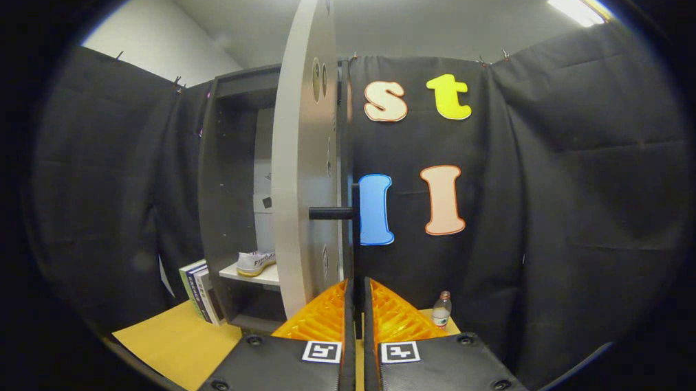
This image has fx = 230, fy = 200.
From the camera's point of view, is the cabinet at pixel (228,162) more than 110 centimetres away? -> No
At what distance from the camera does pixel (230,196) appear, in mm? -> Roughly 646 millimetres
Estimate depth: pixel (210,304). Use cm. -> Roughly 60 centimetres
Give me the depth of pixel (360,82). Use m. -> Roughly 0.89 metres
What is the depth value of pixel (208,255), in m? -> Roughly 0.50 metres
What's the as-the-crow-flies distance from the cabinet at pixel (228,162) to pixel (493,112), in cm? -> Roughly 106 centimetres
